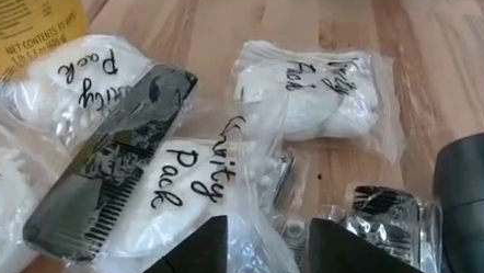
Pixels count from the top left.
**Question:** When the gripper slides sideways to push the black comb at (108,167), which side of the gripper trails, left or right, from the camera's view?
**Answer:** right

**Question:** To approach the black comb at (108,167) from its side facing away from the gripper, should you come in from the right or left, in the camera's view?
**Answer:** left

**Question:** If someone blew on the yellow-labelled container at (6,8) from the side facing away from the middle of the photo, which way would it drift in the image, right or left?
**Answer:** right

**Question:** To put the yellow-labelled container at (6,8) at the image centre by sliding the object itself, should it move left or right?
**Answer:** right

